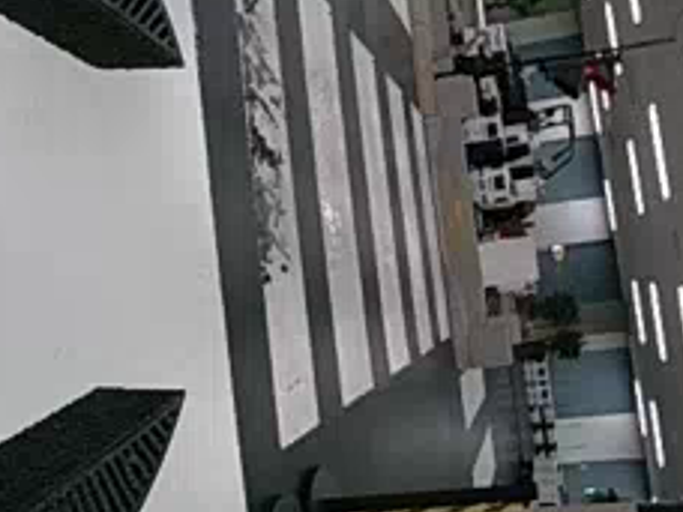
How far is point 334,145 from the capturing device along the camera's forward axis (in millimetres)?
3531

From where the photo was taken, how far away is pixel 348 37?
4097 millimetres

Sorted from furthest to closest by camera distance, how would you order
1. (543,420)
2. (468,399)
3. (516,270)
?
(543,420)
(516,270)
(468,399)

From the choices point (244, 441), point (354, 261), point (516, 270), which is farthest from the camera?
point (516, 270)

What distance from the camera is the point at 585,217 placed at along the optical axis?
1374.5 cm

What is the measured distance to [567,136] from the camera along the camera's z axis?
13346mm

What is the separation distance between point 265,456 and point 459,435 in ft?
13.590

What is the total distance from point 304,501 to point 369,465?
0.893m

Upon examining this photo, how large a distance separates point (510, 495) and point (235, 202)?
1.505 m

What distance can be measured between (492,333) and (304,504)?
14.684 feet

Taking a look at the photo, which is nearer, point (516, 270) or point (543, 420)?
point (516, 270)

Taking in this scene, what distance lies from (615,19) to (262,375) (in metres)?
9.289

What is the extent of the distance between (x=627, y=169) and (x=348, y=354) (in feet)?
29.502

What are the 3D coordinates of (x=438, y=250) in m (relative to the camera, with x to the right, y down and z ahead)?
(0.966, -0.063, 6.336)

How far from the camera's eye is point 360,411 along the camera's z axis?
11.225ft

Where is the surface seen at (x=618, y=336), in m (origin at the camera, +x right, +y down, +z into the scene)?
(5.919, 1.732, 13.418)

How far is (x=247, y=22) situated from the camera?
2618 millimetres

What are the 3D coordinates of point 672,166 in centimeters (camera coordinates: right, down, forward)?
(397.0, -107.6, 737.5)

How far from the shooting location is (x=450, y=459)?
553.0 centimetres

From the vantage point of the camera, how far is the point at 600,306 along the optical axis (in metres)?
13.573

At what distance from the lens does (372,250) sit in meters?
4.030

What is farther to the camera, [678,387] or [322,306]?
[678,387]

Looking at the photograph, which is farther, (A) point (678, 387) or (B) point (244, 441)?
(A) point (678, 387)
